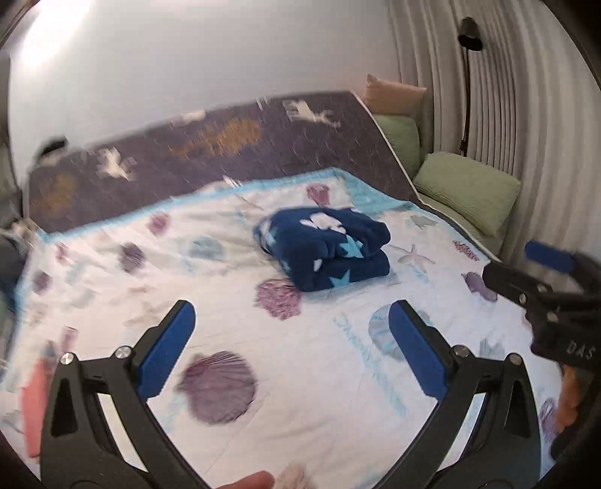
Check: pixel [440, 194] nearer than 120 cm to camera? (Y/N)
Y.
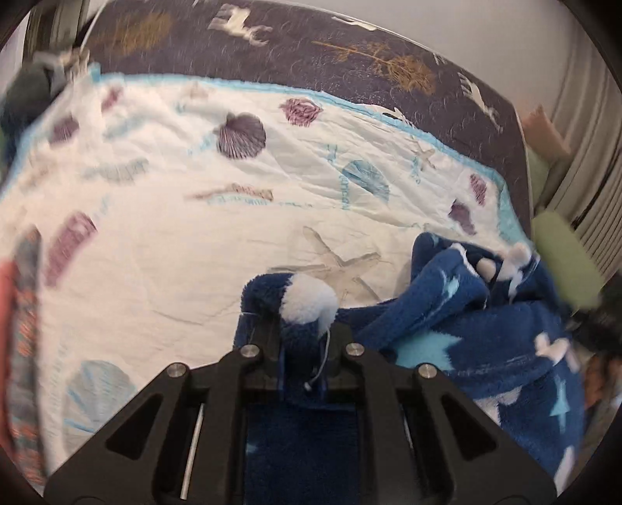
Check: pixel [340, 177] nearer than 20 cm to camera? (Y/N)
N.
